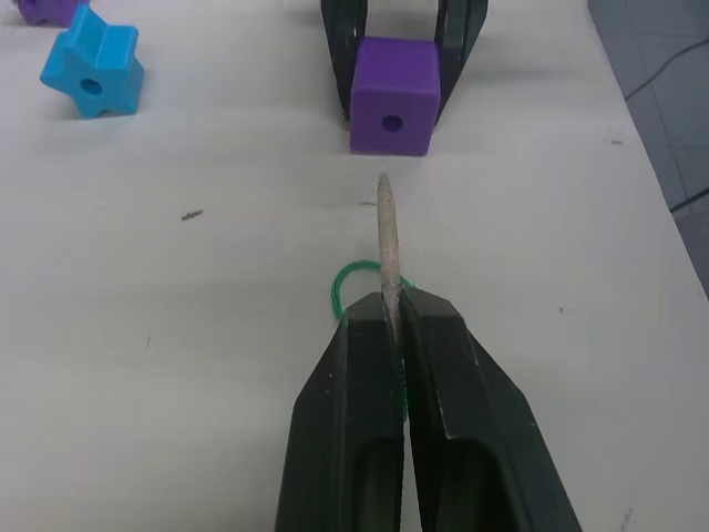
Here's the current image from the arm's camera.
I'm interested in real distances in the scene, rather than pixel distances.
The estimated distance from the spot at (199, 448) to the spot at (286, 280) is 5.2 centimeters.
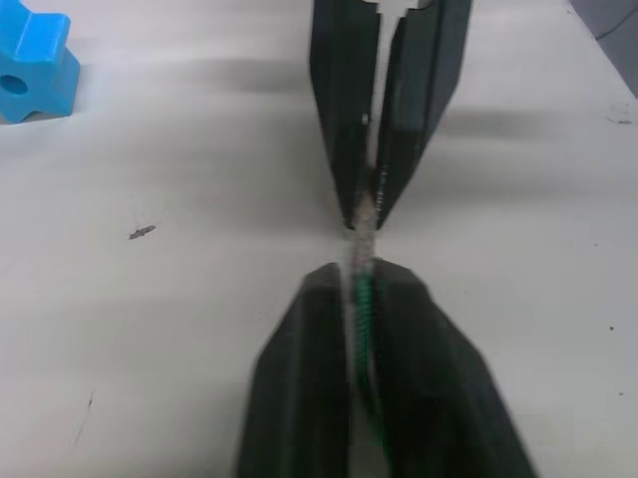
The estimated distance from the spot at (289, 254) to the spot at (586, 41) is 14.9 centimeters.
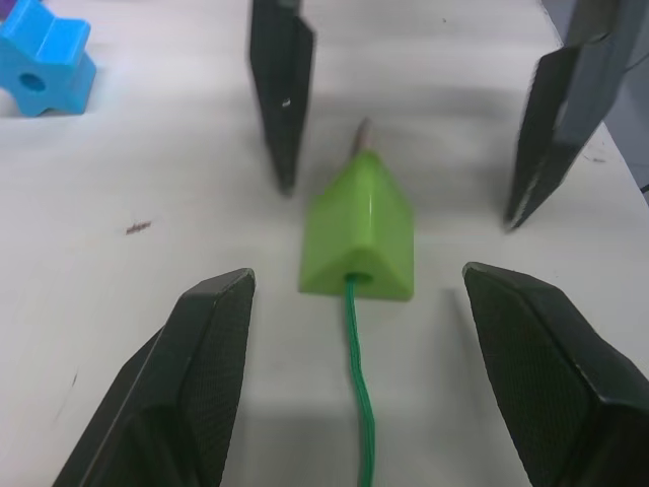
The estimated distance from the spot at (72, 350) to the spot at (262, 99) is 8.5 centimeters.
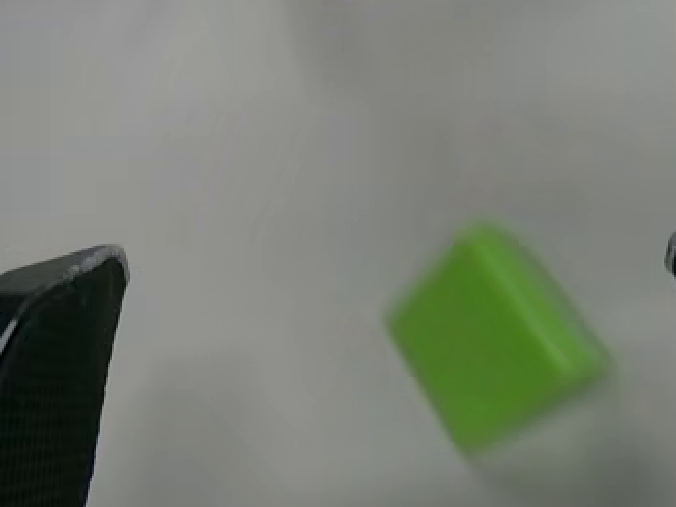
The estimated distance from the spot at (66, 444) to the wedge seen at (497, 339) is 7.5 centimeters.
